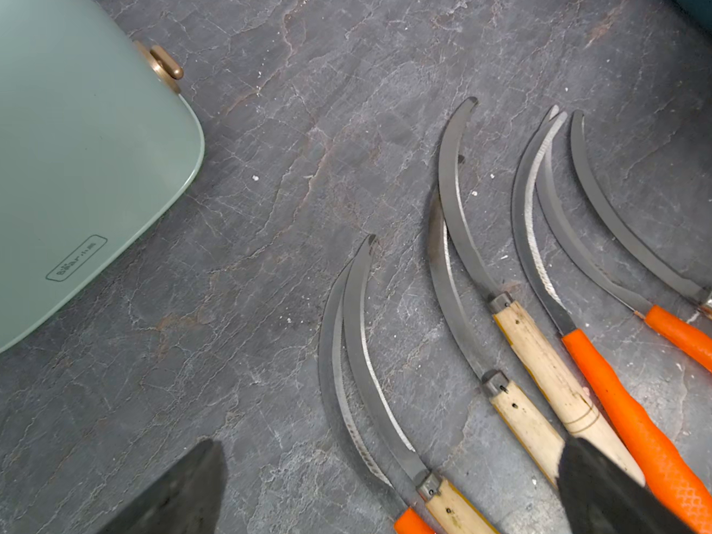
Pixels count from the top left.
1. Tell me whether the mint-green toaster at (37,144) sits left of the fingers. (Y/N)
Y.
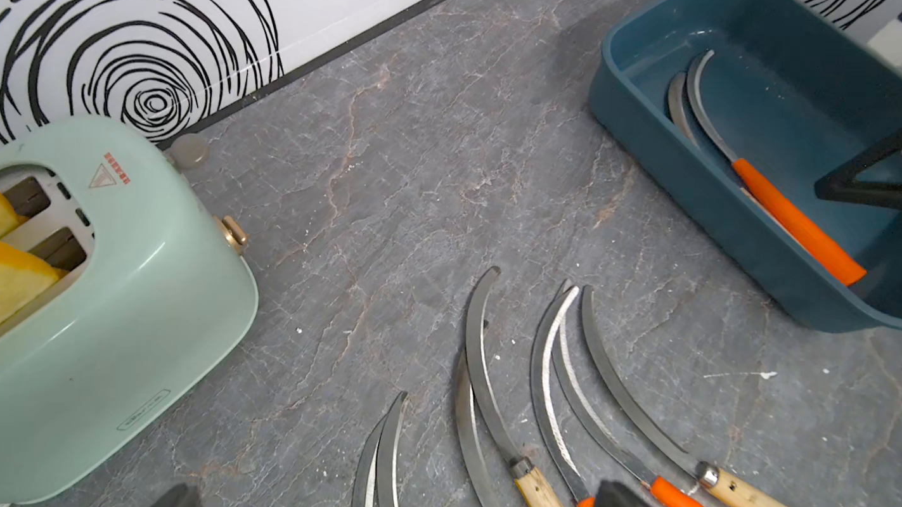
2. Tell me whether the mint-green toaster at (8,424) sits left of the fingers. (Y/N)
Y.
